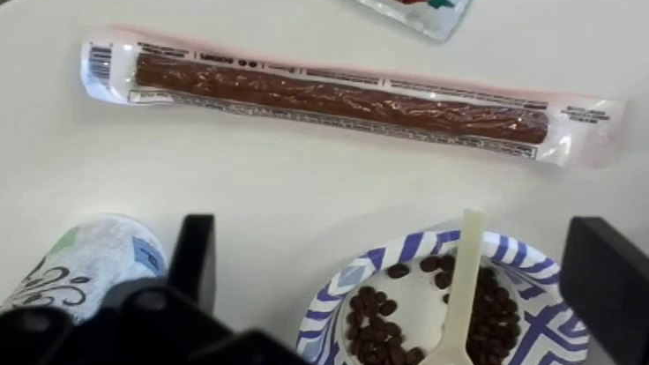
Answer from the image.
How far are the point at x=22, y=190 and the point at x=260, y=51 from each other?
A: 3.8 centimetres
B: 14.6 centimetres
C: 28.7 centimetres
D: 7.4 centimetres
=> B: 14.6 centimetres
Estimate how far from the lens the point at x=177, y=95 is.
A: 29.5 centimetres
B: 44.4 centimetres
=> A: 29.5 centimetres
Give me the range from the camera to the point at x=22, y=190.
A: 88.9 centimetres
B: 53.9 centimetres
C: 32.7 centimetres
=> C: 32.7 centimetres
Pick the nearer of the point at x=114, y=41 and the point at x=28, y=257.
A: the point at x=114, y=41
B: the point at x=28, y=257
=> A: the point at x=114, y=41
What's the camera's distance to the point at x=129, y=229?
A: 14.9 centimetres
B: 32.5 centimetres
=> B: 32.5 centimetres
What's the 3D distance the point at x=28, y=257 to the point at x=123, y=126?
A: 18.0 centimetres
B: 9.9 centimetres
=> B: 9.9 centimetres
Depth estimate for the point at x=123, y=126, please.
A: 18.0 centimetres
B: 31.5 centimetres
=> B: 31.5 centimetres
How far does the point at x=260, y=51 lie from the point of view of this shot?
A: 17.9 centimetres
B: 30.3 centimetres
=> B: 30.3 centimetres
